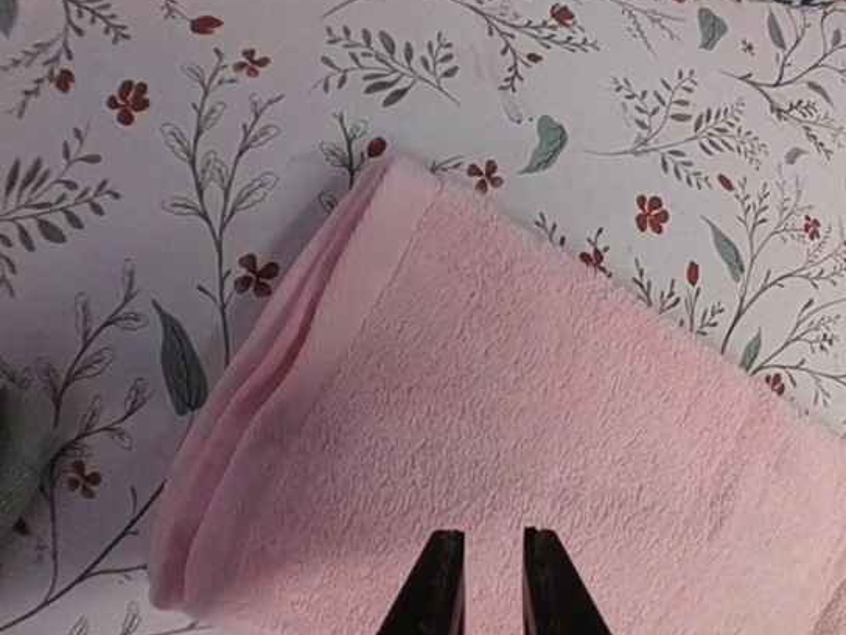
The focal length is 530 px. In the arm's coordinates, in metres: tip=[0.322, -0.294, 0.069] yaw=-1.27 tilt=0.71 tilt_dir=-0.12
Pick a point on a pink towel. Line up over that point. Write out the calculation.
Pink towel: at (440, 374)
Going straight down, the gripper lands at: (494, 550)
Error right in the picture ≈ 0.003 m
Error up in the picture ≈ 0.036 m
Picture right, in the arm's axes = (cos(yaw), sin(yaw)) = (cos(-1.27), sin(-1.27)) = (0.296, -0.955)
Picture up, in the arm's axes = (-sin(yaw), cos(yaw)) = (0.955, 0.296)
Move = error right * picture right + error up * picture up = 0.003 * (0.296, -0.955) + 0.036 * (0.955, 0.296) = (0.035, 0.008) m
Target = tip + move = (0.322, -0.294) + (0.035, 0.008) = (0.357, -0.286) m
Distance to move = sqrt(0.035^2 + 0.008^2) = 0.036 m
Lined up to begin with (within 0.02 m)? 0.036 >= 0.02, so no
